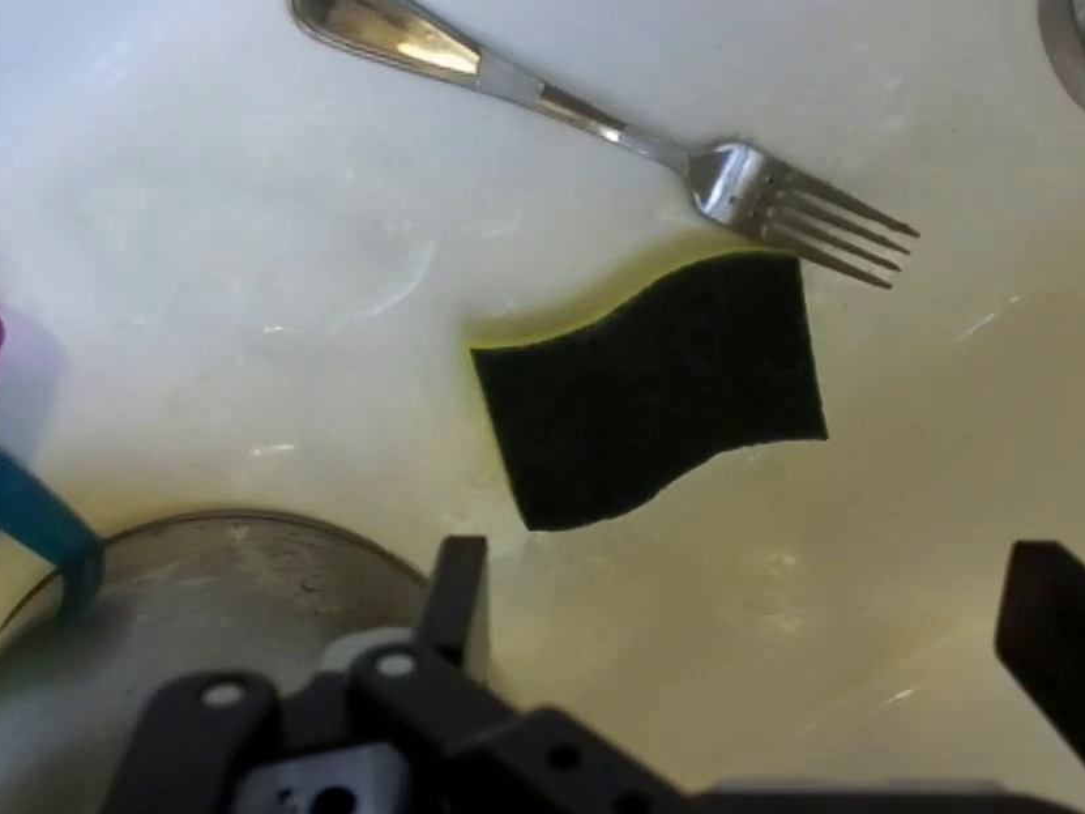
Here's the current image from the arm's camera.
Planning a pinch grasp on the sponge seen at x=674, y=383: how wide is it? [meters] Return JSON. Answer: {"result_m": 0.067}
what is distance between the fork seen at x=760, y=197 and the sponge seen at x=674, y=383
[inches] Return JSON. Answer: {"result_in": 2.8}
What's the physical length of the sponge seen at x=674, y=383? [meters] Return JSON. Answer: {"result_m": 0.119}
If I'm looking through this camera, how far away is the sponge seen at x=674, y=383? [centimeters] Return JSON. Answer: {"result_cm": 34.6}
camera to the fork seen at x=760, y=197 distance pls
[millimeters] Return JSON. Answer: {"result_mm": 329}
